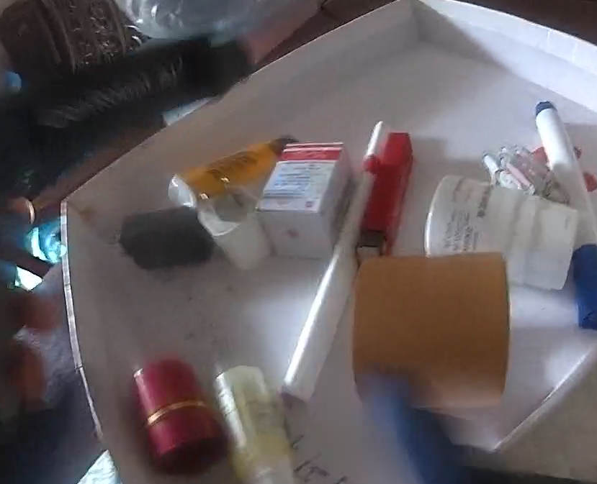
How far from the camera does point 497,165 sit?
0.19 metres

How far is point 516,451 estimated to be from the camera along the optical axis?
0.13 meters

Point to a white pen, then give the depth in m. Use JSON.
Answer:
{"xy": [333, 268], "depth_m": 0.190}

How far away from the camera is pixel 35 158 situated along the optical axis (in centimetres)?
8.3

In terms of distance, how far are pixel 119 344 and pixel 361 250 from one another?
12.0 cm

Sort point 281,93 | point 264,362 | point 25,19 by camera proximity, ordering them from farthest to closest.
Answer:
1. point 25,19
2. point 281,93
3. point 264,362

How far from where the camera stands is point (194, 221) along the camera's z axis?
22.0cm

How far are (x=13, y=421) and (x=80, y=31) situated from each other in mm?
1272

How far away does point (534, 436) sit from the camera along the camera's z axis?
0.13 m

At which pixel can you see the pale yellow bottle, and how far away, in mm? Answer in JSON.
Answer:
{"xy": [258, 444], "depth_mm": 139}

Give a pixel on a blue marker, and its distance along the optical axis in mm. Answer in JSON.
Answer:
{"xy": [592, 287], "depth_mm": 142}

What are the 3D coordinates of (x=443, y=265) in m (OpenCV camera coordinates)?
(0.045, 0.007, 0.131)

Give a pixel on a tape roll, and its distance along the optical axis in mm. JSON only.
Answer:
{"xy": [434, 329], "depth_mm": 121}

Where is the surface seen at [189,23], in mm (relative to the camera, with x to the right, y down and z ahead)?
(-147, -317, 571)

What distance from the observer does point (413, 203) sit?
0.21 m

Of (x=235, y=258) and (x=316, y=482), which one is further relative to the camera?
(x=235, y=258)

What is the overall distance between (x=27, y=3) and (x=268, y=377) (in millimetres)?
1606

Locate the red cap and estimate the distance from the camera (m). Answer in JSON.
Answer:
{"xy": [180, 416], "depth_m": 0.145}

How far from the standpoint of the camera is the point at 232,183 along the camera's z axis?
22.6 cm

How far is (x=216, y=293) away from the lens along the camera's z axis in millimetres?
214

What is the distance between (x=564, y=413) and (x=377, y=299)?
86 mm

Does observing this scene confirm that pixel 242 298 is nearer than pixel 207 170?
Yes
